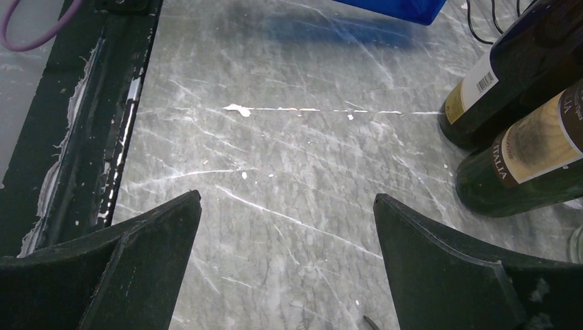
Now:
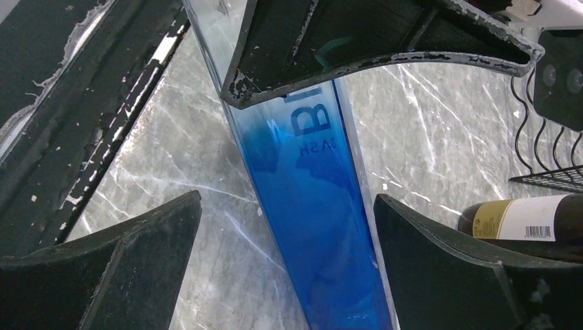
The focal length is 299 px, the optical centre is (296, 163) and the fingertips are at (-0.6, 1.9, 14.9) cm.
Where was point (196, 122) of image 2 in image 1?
[173, 129]
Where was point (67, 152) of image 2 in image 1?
[89, 184]
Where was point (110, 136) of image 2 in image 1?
[114, 162]
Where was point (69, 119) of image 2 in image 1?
[84, 162]
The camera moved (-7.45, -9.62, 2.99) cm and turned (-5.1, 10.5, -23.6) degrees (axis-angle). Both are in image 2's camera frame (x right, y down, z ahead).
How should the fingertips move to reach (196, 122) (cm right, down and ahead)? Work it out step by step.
In image 1: (173, 129)
Lens distortion: small
With the camera's turn undone = (173, 129) rotated by (5.1, -10.5, 23.6) degrees = (134, 34)
Parallax in y = 34 - 122 = -88 px
Pixels from centre = 34 - 163 = -129 px
Depth = (focal length * move down - pixels from centre * move ahead) / parallax = (299 * (-9.62) - (-129) * 2.99) / (-88) = (-2876.38 - (-385.71)) / (-88) = -2490.67 / (-88) = 28.3 cm
Right of the camera = (x - centre x) * depth / focal length = (196 - 296) * 28.3 / 299 = -9.5 cm
Down from the camera = (y - centre y) * depth / focal length = (122 - 163) * 28.3 / 299 = -3.9 cm
Offset = (right, down, depth) - fingertips = (-9.5, -3.9, 28.3) - (-0.6, 1.9, 14.9) = (-8.9, -5.8, 13.4) cm
Between the fingers? no
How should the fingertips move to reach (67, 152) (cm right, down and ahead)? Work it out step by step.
In image 1: (89, 184)
Lens distortion: small
With the camera's turn undone = (89, 184) rotated by (5.1, -10.5, 23.6) degrees = (10, 47)
Parallax in y = 47 - 152 = -105 px
Pixels from centre = 47 - 163 = -116 px
Depth = (focal length * move down - pixels from centre * move ahead) / parallax = (299 * (-9.62) - (-116) * 2.99) / (-105) = (-2876.38 - (-346.84)) / (-105) = -2529.54 / (-105) = 24.1 cm
Right of the camera ≈ -18.8 cm
Down from the camera ≈ -0.9 cm
Offset = (right, down, depth) - fingertips = (-18.8, -0.9, 24.1) - (-0.6, 1.9, 14.9) = (-18.2, -2.8, 9.2) cm
Between the fingers? no
